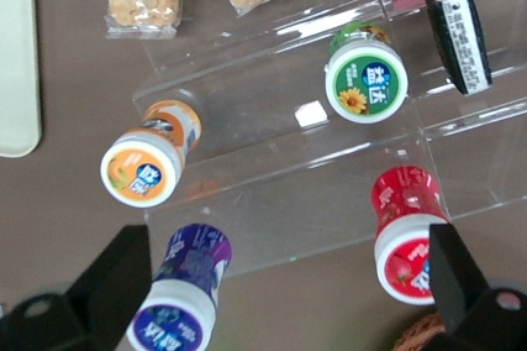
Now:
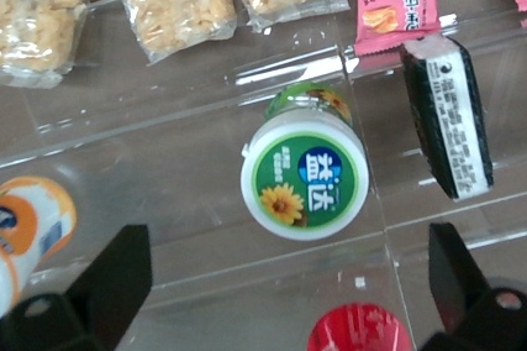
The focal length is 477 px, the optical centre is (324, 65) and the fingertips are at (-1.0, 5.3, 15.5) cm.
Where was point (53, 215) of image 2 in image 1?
[189, 125]
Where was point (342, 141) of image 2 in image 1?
[389, 58]
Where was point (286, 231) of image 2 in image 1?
[356, 118]
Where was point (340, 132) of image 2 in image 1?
[387, 52]
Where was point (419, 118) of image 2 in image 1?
[439, 41]
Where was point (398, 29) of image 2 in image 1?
out of view
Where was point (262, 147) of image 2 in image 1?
[338, 65]
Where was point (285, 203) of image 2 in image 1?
[355, 100]
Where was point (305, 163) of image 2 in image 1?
[366, 73]
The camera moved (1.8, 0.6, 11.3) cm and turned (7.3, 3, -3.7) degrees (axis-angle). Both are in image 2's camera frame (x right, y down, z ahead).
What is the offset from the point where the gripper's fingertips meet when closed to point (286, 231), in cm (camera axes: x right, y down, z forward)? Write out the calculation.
In image 1: (356, 118)
Lens distortion: small
With the camera's turn undone = (356, 118) rotated by (-7.3, -3, 3.7) degrees = (326, 182)
Disparity in y = 182 - 231 = -49 px
Pixels from centre = 182 - 65 = 117 px
Depth = (focal length · move down - pixels from centre · move ahead) / disparity = (477 · 0.6 - 117 · 11.3) / (-49) = (286.2 - 1322.1) / (-49) = -1035.9 / (-49) = 21.1 cm
Right of the camera = (x - centre x) · depth / focal length = (286 - 324) · 21.1 / 477 = -1.7 cm
Down from the camera = (y - centre y) · depth / focal length = (231 - 65) · 21.1 / 477 = 7.3 cm
Offset = (right, down, depth) - fingertips = (-1.7, 7.3, 21.1) - (-1.0, 5.3, 15.5) = (-0.7, 2.0, 5.6) cm
Between the fingers? no
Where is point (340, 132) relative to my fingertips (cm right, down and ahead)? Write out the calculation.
In image 1: (387, 52)
Lens distortion: small
With the camera's turn undone = (387, 52) rotated by (-7.3, -3, 3.7) degrees = (361, 116)
Disparity in x = 361 - 340 = 21 px
Pixels from centre = 361 - 324 = 37 px
Depth = (focal length · move right - pixels from centre · move ahead) / disparity = (477 · 1.8 - 37 · 11.3) / 21 = (858.6 - 418.1) / 21 = 440.5 / 21 = 21.0 cm
Right of the camera = (x - centre x) · depth / focal length = (340 - 324) · 21.0 / 477 = 0.7 cm
Down from the camera = (y - centre y) · depth / focal length = (132 - 65) · 21.0 / 477 = 2.9 cm
Offset = (right, down, depth) - fingertips = (0.7, 2.9, 21.0) - (-1.0, 5.3, 15.5) = (1.7, -2.4, 5.5) cm
Between the fingers? no
